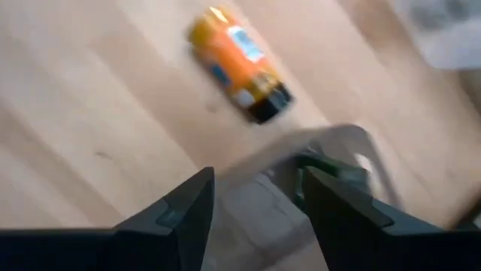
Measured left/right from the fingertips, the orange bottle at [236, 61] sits 1.5 cm to the left.
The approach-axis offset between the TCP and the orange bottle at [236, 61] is 12.8 cm.
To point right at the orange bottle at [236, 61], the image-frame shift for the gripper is up.
